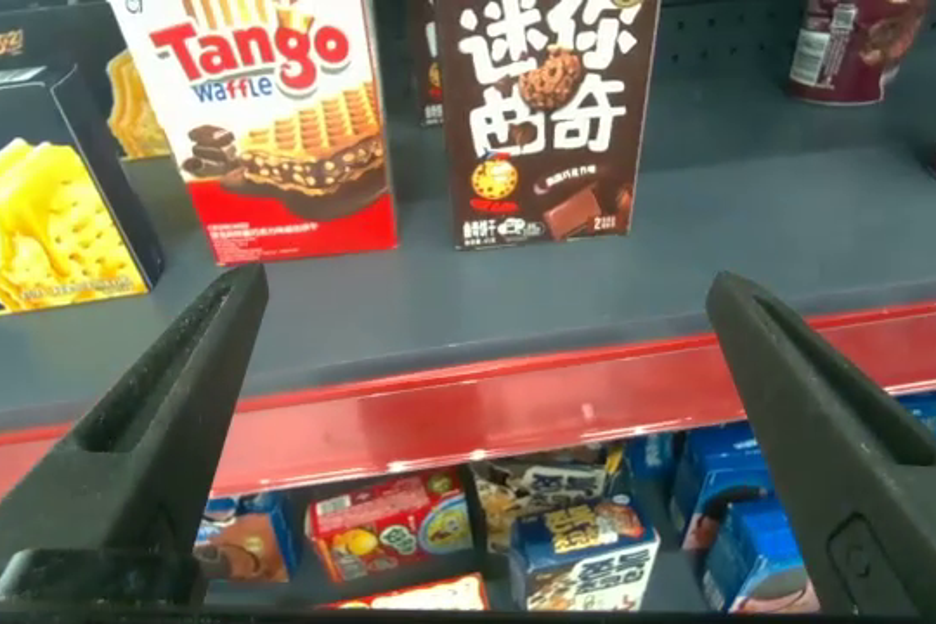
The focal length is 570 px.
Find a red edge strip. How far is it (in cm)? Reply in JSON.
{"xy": [439, 416], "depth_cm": 23.7}
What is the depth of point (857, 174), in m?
0.331
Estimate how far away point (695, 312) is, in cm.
24.7
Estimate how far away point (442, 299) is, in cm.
26.8
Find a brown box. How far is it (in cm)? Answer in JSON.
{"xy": [548, 61], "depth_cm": 23.8}
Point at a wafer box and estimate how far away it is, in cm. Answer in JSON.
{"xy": [19, 231], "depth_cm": 25.7}
